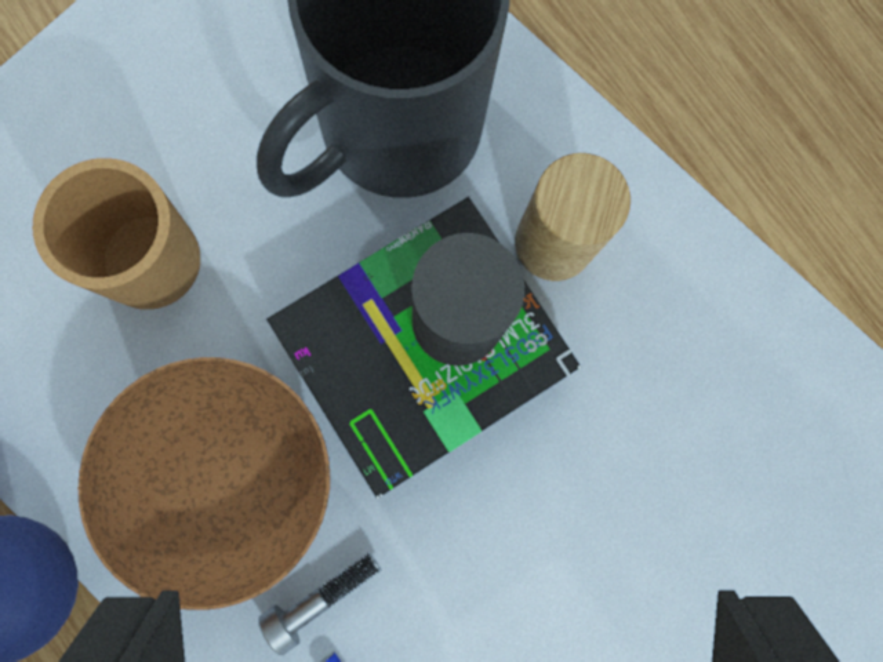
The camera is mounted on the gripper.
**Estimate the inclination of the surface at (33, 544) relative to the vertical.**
25 deg

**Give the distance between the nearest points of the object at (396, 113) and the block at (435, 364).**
17 mm

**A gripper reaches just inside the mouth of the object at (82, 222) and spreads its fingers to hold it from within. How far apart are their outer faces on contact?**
44 mm

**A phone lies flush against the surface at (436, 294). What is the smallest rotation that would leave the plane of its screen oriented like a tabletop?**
0 deg

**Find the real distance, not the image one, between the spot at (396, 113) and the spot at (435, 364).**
105 mm

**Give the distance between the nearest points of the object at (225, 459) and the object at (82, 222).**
32 mm

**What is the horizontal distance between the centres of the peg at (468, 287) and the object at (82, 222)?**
142 mm

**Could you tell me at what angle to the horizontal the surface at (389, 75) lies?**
0 deg

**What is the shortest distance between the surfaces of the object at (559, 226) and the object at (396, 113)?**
35 mm

